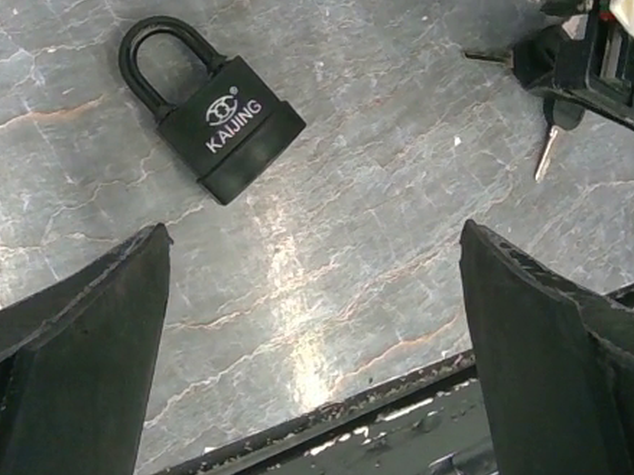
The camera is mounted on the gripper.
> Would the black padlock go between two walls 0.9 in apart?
No
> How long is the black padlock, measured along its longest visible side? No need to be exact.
3 in
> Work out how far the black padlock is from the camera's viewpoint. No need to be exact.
11 in
